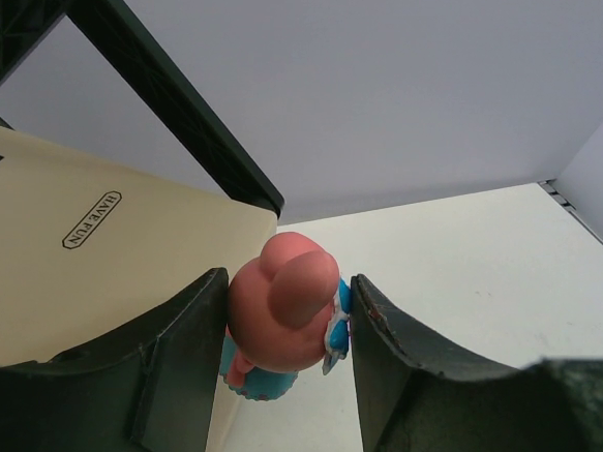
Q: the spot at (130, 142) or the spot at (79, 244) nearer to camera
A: The spot at (79, 244).
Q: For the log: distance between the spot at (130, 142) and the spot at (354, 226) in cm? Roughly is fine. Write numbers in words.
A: Thirty-one centimetres.
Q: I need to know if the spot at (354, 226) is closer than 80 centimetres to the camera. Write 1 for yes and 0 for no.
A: 1
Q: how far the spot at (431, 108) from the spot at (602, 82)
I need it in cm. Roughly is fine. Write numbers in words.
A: Thirty centimetres.
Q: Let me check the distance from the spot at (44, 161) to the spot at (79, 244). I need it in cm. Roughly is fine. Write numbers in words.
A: Seven centimetres.
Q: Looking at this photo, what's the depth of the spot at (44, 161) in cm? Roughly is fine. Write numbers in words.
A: Twenty-three centimetres.
